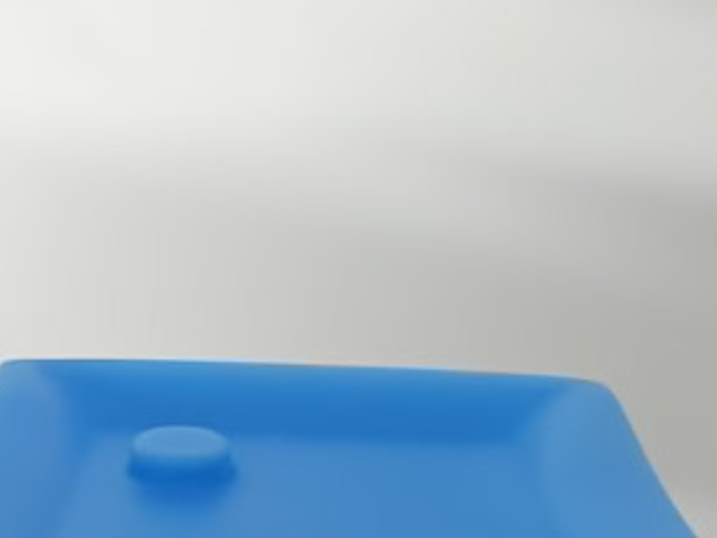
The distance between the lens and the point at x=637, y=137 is 0.23 m.
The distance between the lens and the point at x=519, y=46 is 0.23 m.
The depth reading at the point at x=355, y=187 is 0.23 m.
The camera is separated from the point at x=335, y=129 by 0.23 m.
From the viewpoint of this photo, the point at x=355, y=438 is 0.10 m away.
